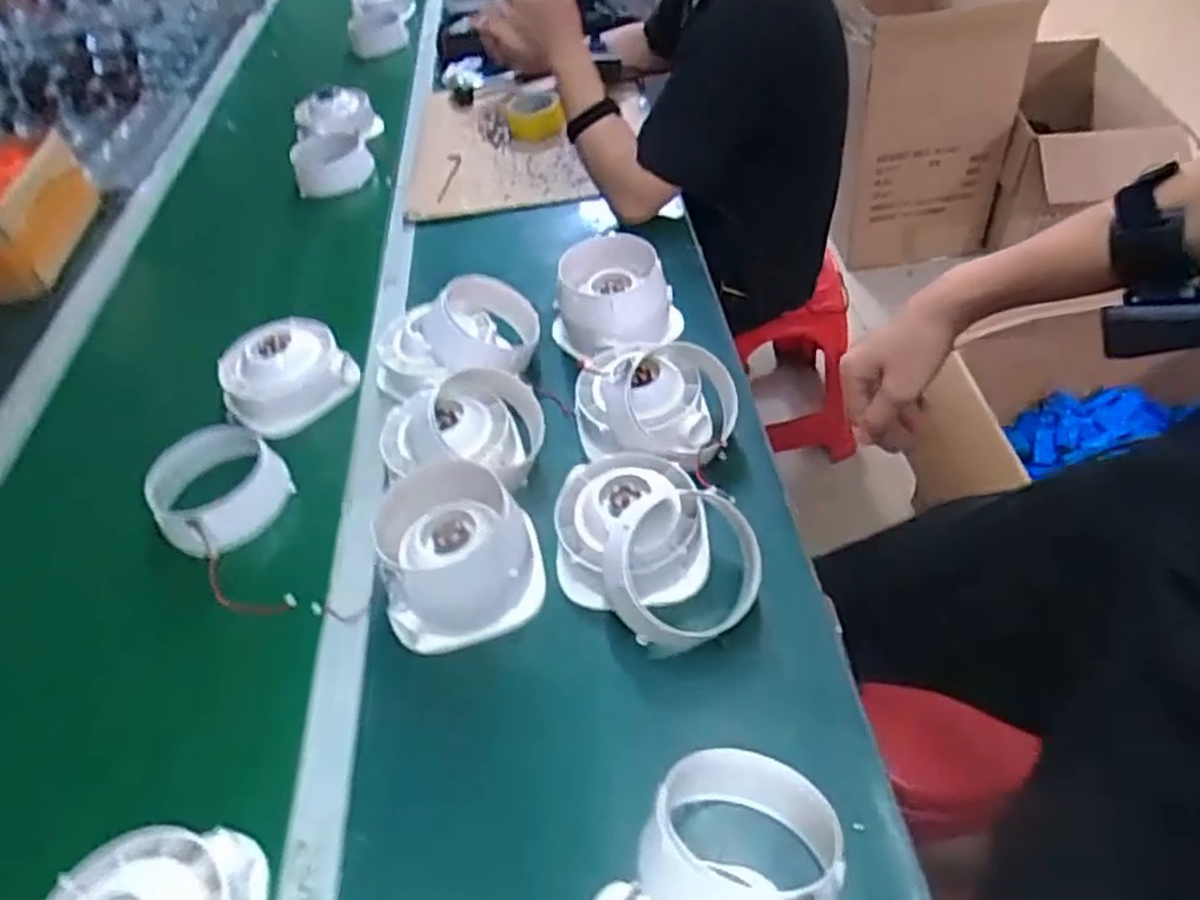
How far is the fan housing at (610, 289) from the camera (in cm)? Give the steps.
Endpoints: (616, 231), (616, 352)
Actual span ~ 14.0 cm
Span in pixels = 352 - 231 = 121 px
Focal length ~ 770 px
Depth = focal length * actual span / span in pixels = 770 * 14.0 / 121 = 89.1 cm
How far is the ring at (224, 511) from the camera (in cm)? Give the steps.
Endpoints: (154, 522), (282, 458)
Actual span ~ 14.6 cm
Span in pixels = sqrt((282 - 154)**2 + (522 - 458)**2) = 143 px
Depth = focal length * actual span / span in pixels = 770 * 14.6 / 143 = 78.6 cm
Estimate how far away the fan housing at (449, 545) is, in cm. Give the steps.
Endpoints: (460, 460), (460, 650)
Actual span ~ 16.6 cm
Span in pixels = 650 - 460 = 190 px
Depth = focal length * actual span / span in pixels = 770 * 16.6 / 190 = 67.3 cm
